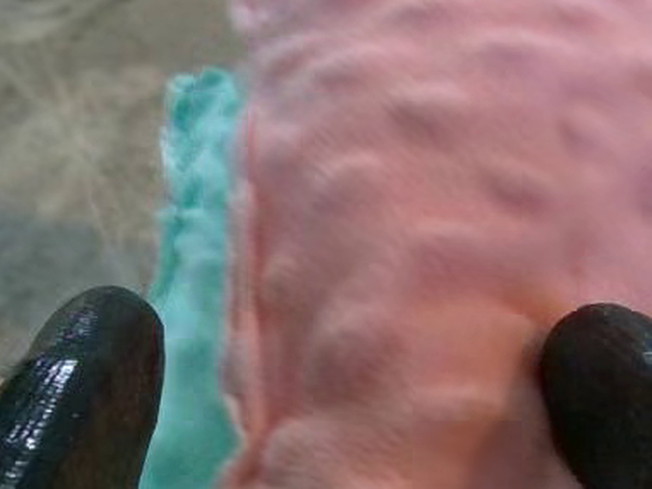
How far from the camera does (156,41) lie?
91.4 centimetres

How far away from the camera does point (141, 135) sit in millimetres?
786

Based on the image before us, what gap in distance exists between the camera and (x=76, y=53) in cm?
83.9

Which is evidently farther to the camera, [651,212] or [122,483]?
[651,212]

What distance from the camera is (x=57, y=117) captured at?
755mm

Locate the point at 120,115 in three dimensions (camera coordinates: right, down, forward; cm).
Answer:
(-23.4, -14.7, 79.8)

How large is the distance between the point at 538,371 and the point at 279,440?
39mm

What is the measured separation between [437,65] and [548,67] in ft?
0.073

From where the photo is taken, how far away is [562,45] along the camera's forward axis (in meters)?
0.141

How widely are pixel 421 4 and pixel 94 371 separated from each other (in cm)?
10.6

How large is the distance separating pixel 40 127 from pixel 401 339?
724 mm

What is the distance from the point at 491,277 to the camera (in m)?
0.106

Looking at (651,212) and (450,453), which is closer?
(450,453)

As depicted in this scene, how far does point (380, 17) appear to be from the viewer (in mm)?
145

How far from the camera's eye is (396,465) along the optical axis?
8.8cm

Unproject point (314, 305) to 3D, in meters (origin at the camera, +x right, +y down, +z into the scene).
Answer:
(-0.002, 0.009, 0.106)

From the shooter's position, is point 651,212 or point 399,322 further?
point 651,212
